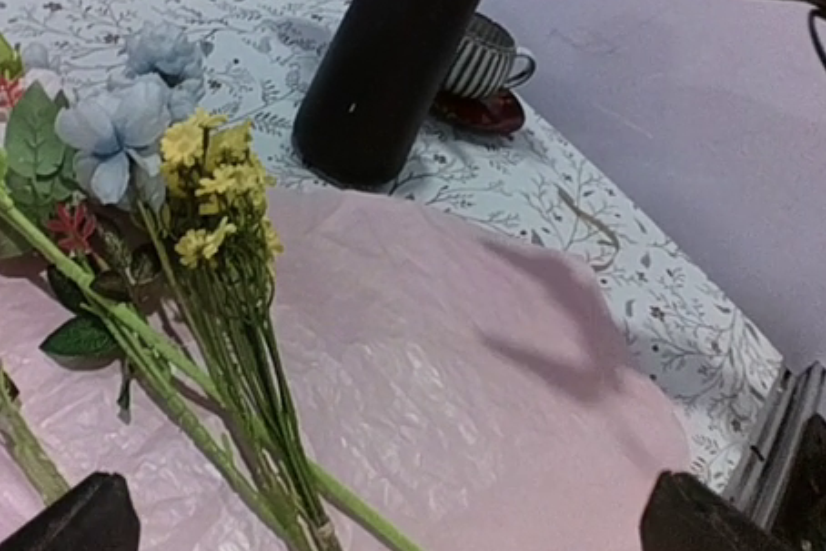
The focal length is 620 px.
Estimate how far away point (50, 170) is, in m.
0.298
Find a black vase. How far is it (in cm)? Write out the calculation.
Position in the image: (390, 53)
Edge pixels: (342, 21), (446, 70)
Apparent span = √((446 − 342)² + (70 − 21)²) = 115 px
Real span ≈ 8.2 cm
Depth = focal length × real span / apparent span = 620 × 8.2 / 115 = 44.2 cm
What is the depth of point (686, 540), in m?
0.077
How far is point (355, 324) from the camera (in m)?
0.369
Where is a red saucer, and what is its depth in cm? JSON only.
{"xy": [495, 113], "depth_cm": 64.9}
